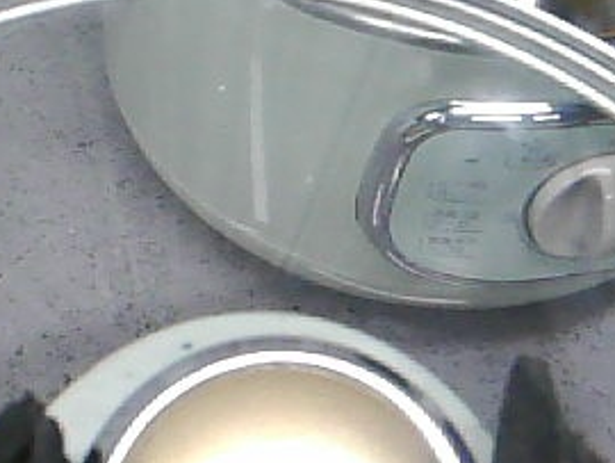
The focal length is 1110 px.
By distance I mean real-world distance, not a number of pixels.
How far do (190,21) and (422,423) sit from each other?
22.4 cm

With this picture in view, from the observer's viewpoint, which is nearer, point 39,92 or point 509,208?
point 509,208

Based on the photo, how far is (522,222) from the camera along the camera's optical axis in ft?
1.052

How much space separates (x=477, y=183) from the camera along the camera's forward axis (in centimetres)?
31.0

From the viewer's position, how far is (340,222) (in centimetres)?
33.6

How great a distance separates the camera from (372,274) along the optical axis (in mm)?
350

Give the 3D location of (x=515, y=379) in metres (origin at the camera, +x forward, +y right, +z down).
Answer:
(0.121, 0.023, 0.016)

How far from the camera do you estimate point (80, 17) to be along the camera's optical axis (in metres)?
0.475

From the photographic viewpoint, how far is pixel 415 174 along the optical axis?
1.013 ft

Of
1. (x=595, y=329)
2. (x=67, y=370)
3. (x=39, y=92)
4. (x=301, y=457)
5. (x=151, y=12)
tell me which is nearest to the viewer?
(x=301, y=457)

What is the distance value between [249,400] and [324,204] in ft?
0.727

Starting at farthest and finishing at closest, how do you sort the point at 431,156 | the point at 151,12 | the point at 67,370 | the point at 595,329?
the point at 595,329 → the point at 67,370 → the point at 151,12 → the point at 431,156

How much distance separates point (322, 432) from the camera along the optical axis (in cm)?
11.3

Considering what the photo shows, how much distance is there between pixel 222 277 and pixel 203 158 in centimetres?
6.0

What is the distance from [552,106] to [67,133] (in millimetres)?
211

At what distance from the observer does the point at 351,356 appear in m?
0.116

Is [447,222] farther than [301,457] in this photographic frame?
Yes

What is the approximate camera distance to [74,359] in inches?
14.67

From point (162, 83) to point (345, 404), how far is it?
0.811ft

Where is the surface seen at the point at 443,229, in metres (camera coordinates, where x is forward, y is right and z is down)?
(0.324, 0.039, -0.001)

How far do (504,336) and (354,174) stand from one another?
0.348 feet

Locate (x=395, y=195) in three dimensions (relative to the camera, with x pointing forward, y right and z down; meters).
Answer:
(0.316, 0.025, -0.010)

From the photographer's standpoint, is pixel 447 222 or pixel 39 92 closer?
pixel 447 222
